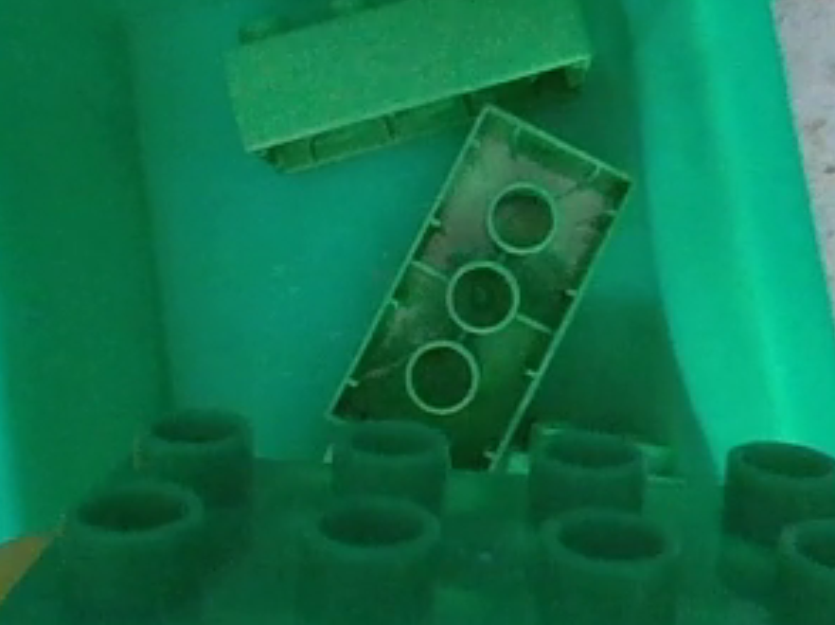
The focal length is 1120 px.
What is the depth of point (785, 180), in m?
0.148
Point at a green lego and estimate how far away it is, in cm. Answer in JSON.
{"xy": [478, 308], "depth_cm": 20.3}
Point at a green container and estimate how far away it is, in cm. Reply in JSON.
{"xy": [117, 271], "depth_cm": 19.9}
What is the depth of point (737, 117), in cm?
14.9
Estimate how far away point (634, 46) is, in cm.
19.7
